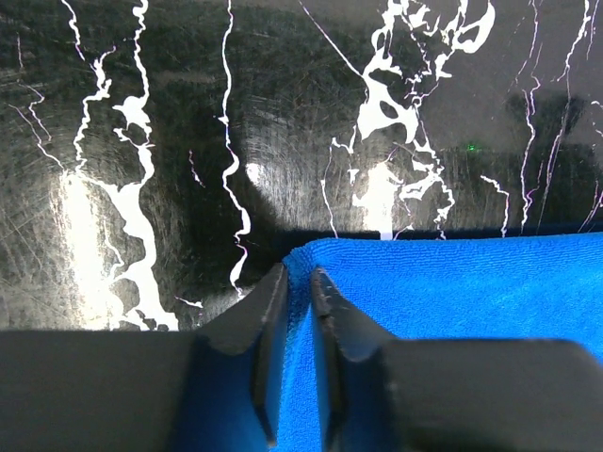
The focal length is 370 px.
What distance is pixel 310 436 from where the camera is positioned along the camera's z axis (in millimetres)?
183

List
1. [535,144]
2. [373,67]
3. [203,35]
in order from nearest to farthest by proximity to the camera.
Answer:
[203,35], [373,67], [535,144]

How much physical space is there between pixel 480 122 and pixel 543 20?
4.9 cm

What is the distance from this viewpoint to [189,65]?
0.395ft

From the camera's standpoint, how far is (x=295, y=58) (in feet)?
0.427

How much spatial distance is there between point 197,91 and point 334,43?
52 mm

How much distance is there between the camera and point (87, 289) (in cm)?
13.1

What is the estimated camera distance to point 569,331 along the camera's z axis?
0.216 meters

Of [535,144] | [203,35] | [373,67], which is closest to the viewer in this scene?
[203,35]

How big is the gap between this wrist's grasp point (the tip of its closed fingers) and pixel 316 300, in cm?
4.2

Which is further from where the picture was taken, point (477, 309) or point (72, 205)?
point (477, 309)

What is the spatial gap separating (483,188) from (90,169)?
164 millimetres

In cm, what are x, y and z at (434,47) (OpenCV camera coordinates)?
(5.2, -7.2, 14.5)

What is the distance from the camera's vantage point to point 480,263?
182 millimetres

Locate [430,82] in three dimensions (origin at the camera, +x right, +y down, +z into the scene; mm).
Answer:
(52, -60, 148)

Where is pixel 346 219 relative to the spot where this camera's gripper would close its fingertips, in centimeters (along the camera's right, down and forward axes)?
(2.0, -2.3, 0.6)

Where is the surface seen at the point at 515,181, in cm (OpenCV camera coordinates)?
(10.4, -2.3, 17.7)

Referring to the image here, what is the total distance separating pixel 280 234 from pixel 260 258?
1.2 cm

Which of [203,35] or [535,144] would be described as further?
[535,144]

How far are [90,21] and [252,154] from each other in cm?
6.3

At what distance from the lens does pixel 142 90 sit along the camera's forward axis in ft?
0.389

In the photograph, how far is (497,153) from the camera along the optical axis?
0.554ft

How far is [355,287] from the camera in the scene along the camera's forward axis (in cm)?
17.1

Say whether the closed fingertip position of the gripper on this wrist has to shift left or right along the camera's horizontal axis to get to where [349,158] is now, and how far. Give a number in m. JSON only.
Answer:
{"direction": "right", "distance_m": 0.020}

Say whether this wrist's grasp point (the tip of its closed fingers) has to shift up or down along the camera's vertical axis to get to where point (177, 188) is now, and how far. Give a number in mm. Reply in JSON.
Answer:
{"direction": "up", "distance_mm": 34}

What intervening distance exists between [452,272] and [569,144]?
87 mm

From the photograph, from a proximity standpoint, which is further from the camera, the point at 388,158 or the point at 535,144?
the point at 535,144
